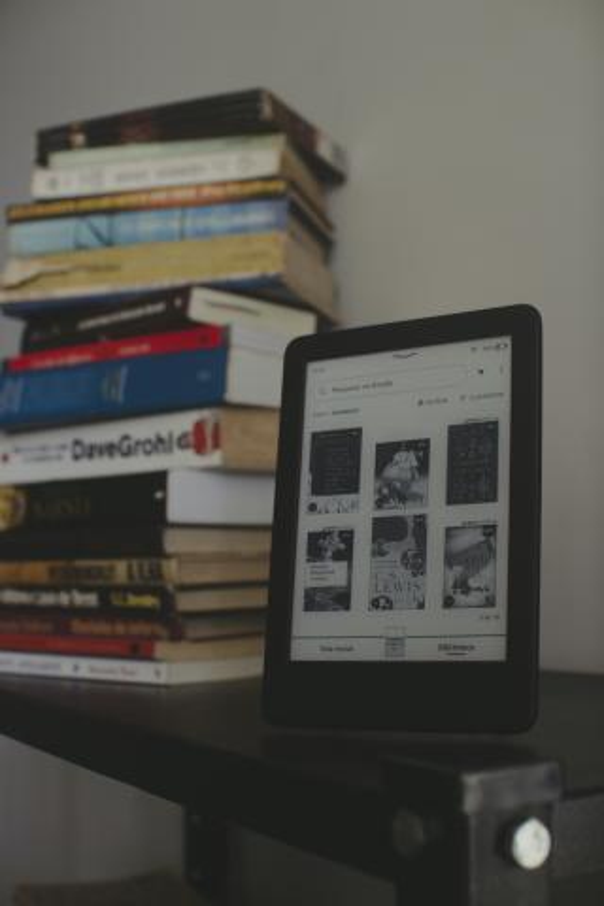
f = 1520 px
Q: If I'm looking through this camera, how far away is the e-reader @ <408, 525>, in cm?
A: 62.3 cm
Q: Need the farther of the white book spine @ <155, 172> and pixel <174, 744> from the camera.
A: the white book spine @ <155, 172>
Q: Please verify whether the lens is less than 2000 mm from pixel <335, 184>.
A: yep
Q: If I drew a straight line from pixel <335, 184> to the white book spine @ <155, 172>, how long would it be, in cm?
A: 12.1 cm
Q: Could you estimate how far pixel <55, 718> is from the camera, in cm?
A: 66.9 cm
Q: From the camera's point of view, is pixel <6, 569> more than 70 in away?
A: nope
